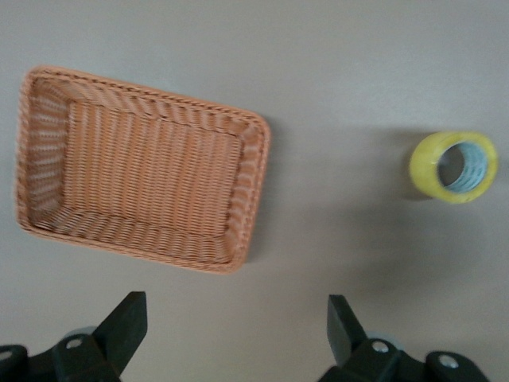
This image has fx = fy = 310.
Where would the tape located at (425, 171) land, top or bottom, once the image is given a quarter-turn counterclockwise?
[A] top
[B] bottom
A

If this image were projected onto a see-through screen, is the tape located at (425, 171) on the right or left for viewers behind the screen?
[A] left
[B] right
A

